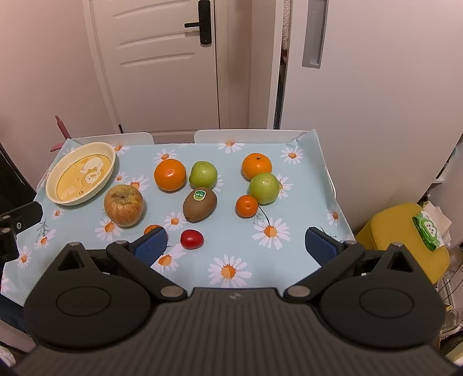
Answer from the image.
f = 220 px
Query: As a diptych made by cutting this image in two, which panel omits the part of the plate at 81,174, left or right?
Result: right
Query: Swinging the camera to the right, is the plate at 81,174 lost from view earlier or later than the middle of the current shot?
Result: earlier
